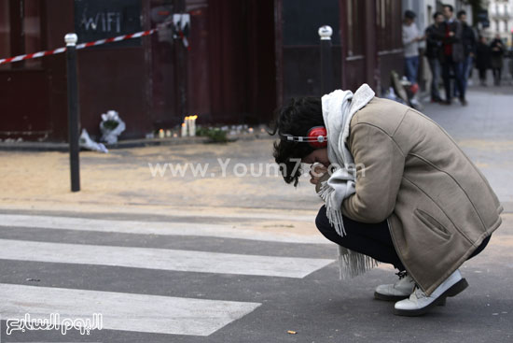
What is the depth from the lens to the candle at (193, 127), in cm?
1364.1
